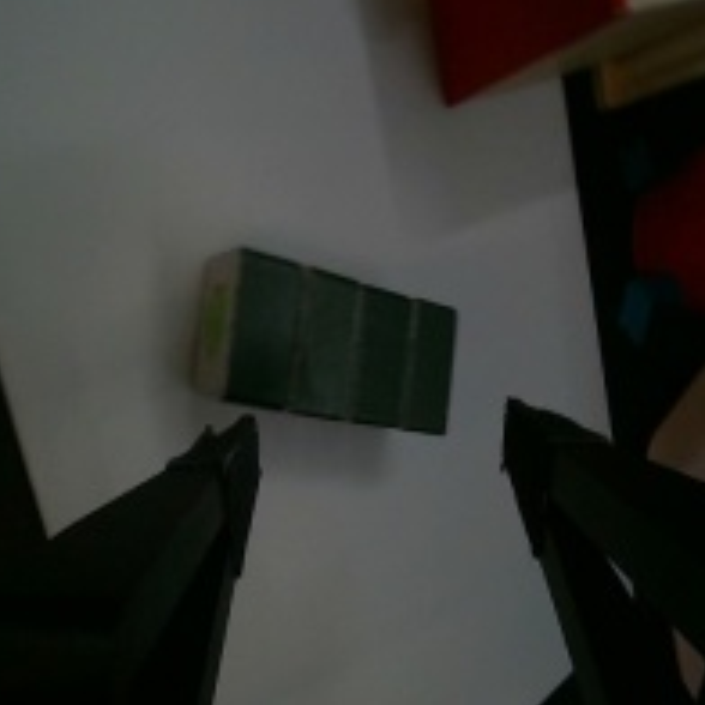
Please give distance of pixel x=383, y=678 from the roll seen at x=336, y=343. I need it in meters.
0.129 meters.
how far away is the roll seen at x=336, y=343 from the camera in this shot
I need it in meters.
0.196 meters.
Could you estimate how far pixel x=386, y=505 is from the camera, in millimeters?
254 millimeters.
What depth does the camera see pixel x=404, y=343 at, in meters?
0.208 meters.
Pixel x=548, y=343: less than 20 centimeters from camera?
No.
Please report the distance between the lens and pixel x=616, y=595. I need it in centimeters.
11.3 centimeters.
